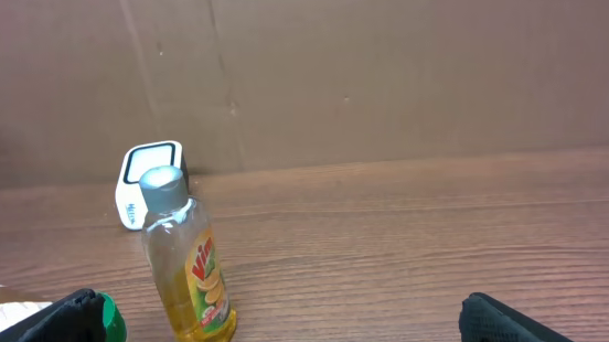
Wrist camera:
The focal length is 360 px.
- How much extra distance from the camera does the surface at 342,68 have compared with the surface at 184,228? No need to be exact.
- about 305 mm
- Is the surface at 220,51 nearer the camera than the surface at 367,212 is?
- no
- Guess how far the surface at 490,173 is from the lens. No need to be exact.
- about 536 mm
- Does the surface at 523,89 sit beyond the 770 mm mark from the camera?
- no
